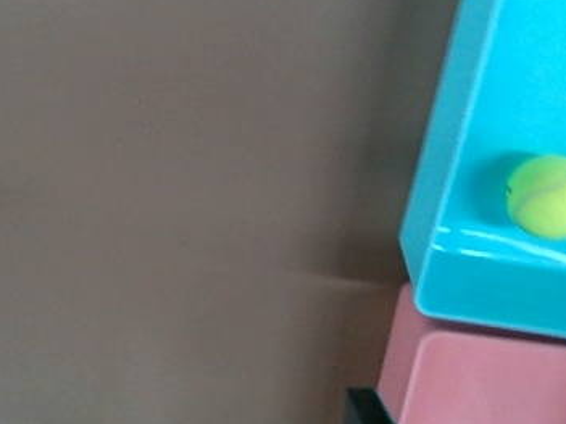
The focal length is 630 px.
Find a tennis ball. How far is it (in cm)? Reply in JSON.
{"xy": [555, 195], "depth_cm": 46.5}
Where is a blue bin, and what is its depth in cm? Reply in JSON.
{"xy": [460, 107], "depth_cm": 42.8}
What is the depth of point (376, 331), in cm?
56.1
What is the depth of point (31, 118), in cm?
52.7
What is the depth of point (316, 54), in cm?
49.4
